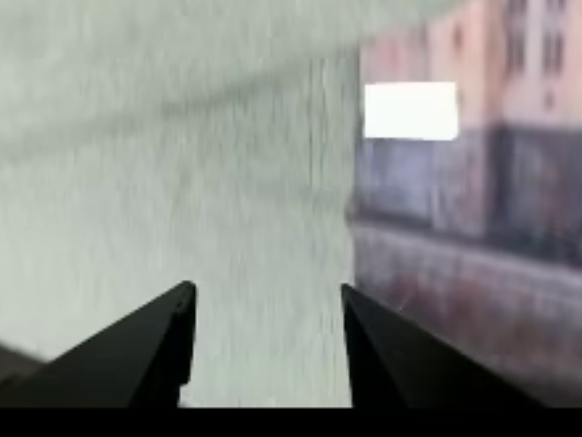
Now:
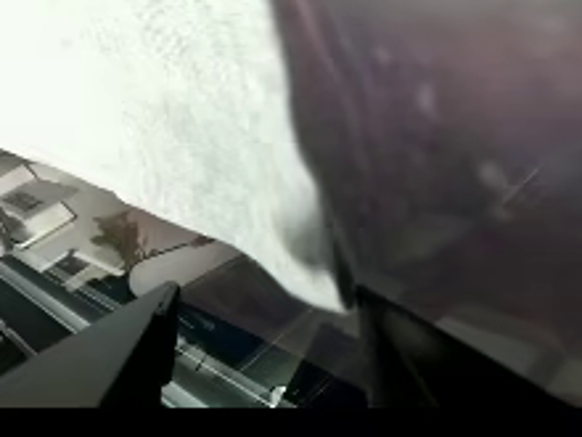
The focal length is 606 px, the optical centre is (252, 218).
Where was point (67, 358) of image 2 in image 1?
on the gripper
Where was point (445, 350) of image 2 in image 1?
on the gripper
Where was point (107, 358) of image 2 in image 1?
on the gripper
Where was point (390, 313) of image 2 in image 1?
on the gripper
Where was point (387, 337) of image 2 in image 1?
on the gripper
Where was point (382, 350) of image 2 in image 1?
on the gripper
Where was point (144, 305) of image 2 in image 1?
on the gripper
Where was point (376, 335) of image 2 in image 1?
on the gripper
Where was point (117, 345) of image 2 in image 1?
on the gripper
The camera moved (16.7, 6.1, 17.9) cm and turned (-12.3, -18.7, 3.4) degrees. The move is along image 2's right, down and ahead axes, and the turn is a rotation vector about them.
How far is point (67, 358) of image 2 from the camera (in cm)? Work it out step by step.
In image 1: it moves with the camera, so can't triangulate
Depth ≈ 13.4 cm
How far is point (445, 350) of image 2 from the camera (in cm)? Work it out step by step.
In image 1: it moves with the camera, so can't triangulate
Depth ≈ 14.5 cm
